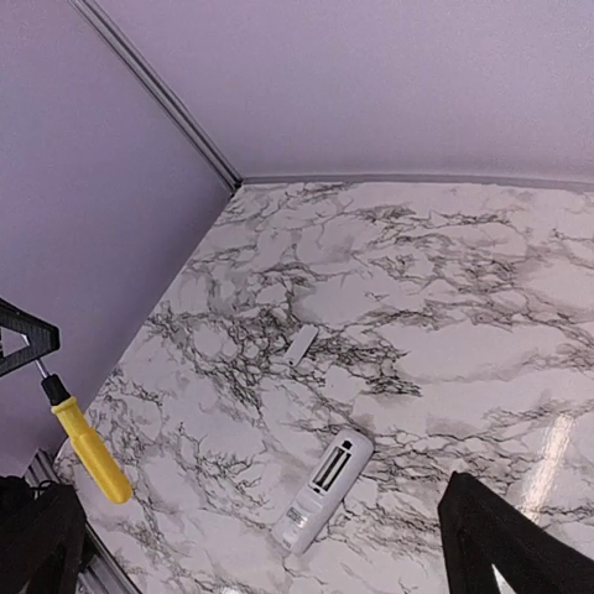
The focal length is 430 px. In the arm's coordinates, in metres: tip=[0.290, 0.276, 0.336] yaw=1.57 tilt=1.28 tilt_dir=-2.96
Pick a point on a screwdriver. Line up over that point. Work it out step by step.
Screwdriver: at (88, 446)
Going straight down, the gripper lands at: (452, 568)
Offset right in the picture: about -0.175 m
Offset up in the picture: about 0.077 m
Picture right, in the arm's axes = (cos(yaw), sin(yaw)) = (cos(1.57), sin(1.57)) = (0.001, 1.000)
Picture up, in the arm's axes = (-sin(yaw), cos(yaw)) = (-1.000, 0.001)
Move = offset right * picture right + offset up * picture up = -0.175 * (0.001, 1.000) + 0.077 * (-1.000, 0.001) = (-0.077, -0.175) m
New position = tip + move = (0.290, 0.276) + (-0.077, -0.175) = (0.213, 0.101) m
Distance to move = sqrt((-0.077)^2 + (-0.175)^2) = 0.191 m
Already lined up (within 0.02 m)? 0.191 >= 0.02, so no
